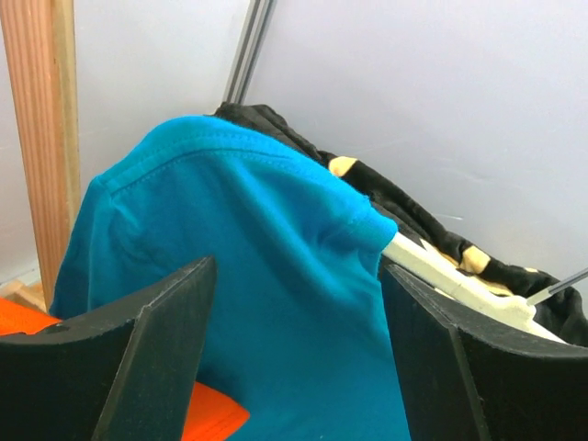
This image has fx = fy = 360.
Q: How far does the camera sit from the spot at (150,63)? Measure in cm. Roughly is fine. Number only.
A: 52
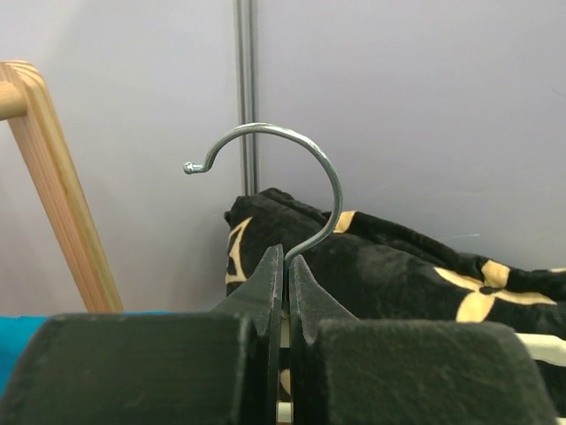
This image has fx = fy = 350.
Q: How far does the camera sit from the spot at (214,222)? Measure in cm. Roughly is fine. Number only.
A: 76
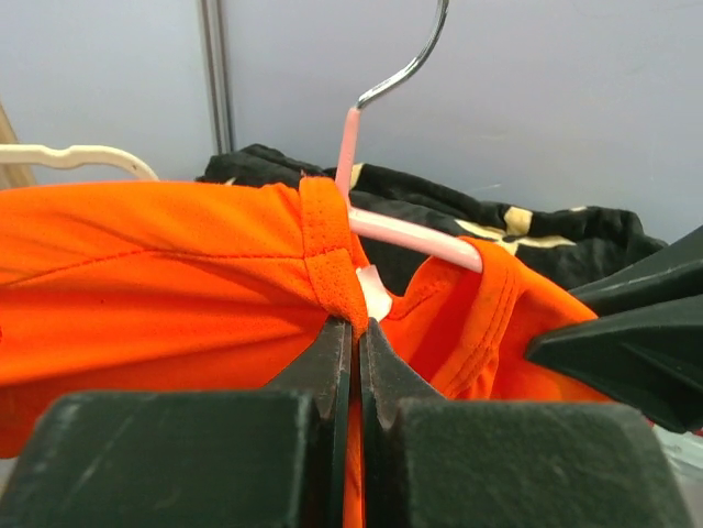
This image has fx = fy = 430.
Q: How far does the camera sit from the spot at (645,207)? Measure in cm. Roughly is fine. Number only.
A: 55
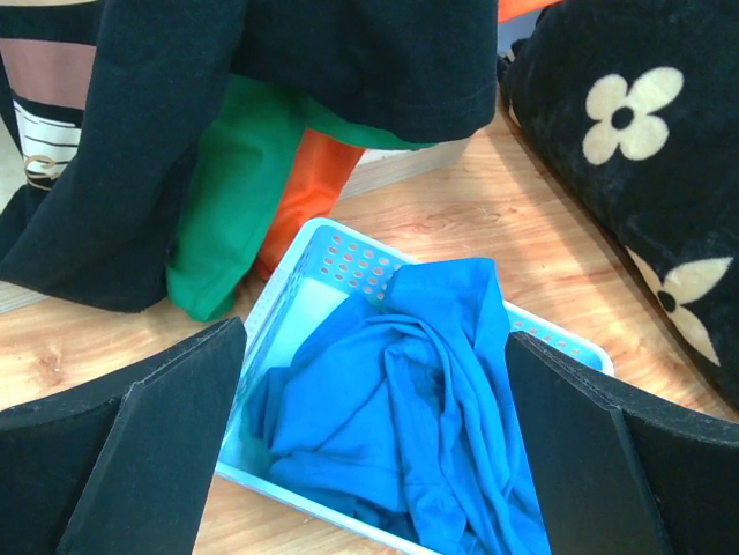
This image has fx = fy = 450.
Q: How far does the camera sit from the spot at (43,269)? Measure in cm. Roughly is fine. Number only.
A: 28
